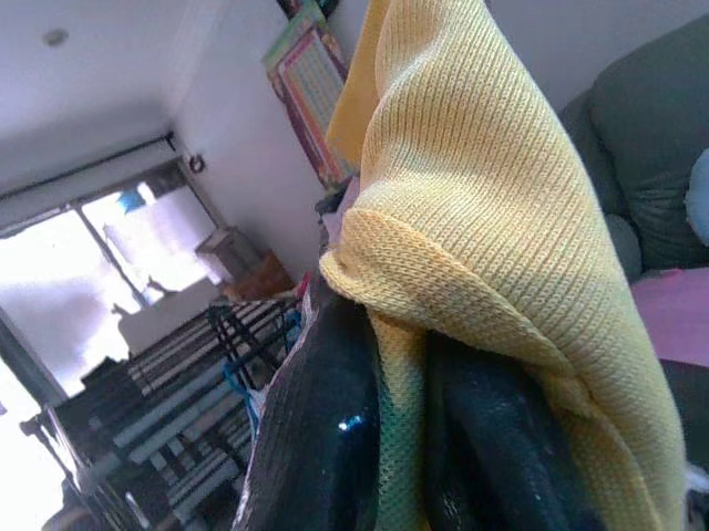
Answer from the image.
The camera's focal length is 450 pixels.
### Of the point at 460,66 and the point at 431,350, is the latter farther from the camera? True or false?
False.

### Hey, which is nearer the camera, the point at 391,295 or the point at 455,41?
The point at 391,295 is nearer.

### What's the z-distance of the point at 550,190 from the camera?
Around 7.0 centimetres.

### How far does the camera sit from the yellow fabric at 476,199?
Depth: 7.1 centimetres.

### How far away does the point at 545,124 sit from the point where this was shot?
I'd say 7.7 centimetres.

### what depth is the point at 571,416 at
It's about 6.5 centimetres away.

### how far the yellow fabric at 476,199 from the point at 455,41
My estimate is 3.8 centimetres.

